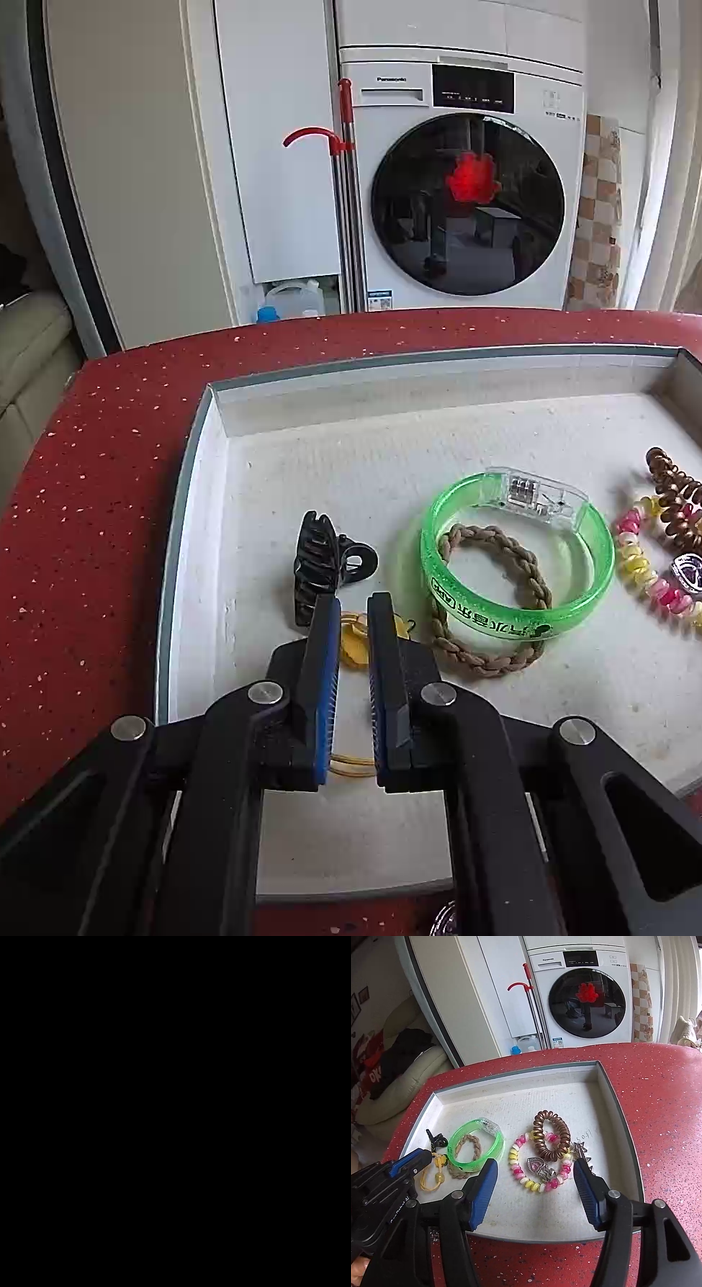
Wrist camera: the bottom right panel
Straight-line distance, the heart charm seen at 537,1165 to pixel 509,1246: 8.9 centimeters.
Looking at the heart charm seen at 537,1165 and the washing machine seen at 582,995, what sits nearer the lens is the heart charm.
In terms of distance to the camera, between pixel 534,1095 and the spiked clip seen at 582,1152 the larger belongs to pixel 534,1095.
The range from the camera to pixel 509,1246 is 11.8 centimeters.
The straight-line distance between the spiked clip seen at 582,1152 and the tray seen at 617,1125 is 4.8 centimeters.
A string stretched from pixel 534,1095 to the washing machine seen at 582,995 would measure 93.8 centimeters.
